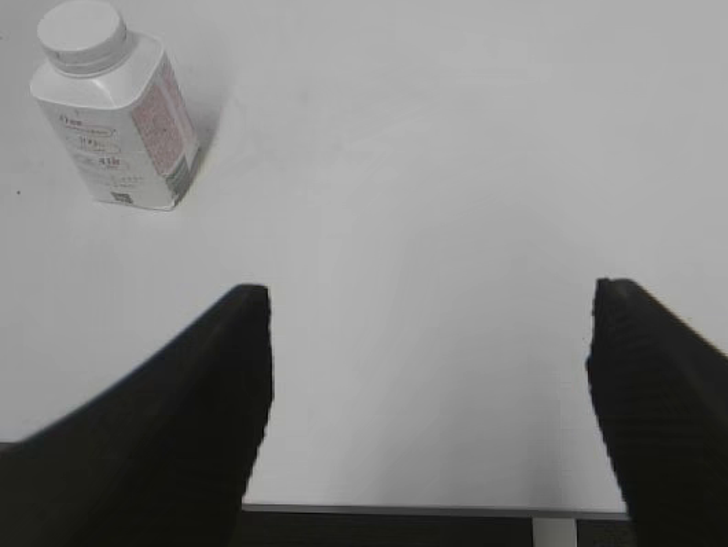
1. L/R offset to the bottle from the tips?
left: 0.160 m
2. How far ahead of the fingertips is the bottle, measured along the gripper's pointing direction?
0.247 m
